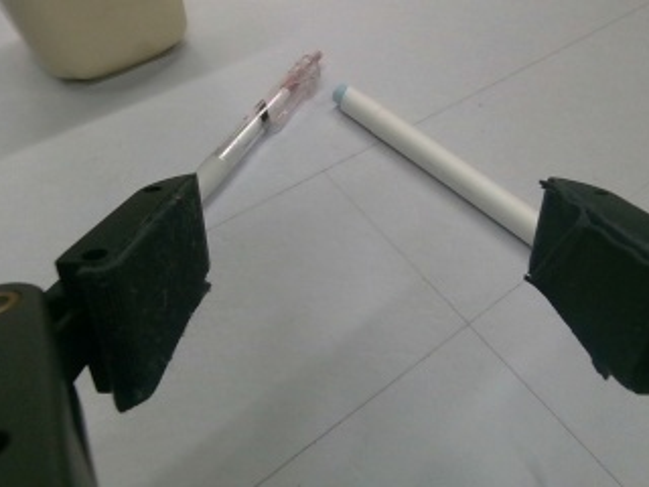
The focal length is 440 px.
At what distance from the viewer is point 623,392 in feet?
0.46

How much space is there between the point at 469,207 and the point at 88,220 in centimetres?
16.0

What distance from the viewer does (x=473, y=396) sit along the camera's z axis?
141 mm

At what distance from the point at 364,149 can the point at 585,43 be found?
16.3 centimetres

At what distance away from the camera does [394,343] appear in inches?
5.99

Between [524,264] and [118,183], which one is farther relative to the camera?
[118,183]

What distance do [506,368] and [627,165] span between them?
0.12m

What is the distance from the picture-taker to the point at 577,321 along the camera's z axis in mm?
87

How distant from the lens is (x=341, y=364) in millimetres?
148

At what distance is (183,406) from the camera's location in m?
0.14

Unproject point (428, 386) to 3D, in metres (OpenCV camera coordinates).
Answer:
(0.034, 0.047, 0.143)

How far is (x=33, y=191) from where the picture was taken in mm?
195

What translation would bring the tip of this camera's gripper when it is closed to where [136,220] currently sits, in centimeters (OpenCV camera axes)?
(-4.4, 0.0, -2.4)

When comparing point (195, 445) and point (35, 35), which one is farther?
point (35, 35)

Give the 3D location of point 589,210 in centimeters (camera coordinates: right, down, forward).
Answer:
(5.1, -0.7, 8.3)

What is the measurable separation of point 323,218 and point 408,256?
0.04 meters

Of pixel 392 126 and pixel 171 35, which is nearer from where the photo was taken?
pixel 392 126

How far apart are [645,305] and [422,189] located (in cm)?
12.7

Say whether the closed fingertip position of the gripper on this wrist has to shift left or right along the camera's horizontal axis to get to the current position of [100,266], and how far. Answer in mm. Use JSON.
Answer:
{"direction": "left", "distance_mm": 44}

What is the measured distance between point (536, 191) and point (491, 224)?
29 millimetres

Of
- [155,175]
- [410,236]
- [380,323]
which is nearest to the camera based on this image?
[380,323]

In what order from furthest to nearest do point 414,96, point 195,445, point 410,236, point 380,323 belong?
point 414,96 → point 410,236 → point 380,323 → point 195,445

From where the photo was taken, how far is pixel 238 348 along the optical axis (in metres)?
0.15

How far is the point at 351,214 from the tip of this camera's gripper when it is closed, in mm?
79

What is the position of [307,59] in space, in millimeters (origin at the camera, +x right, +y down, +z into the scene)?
(-9, -98, 235)

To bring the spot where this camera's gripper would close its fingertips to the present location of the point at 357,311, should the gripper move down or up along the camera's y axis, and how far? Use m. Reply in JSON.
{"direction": "down", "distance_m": 0.029}

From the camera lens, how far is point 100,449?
134mm
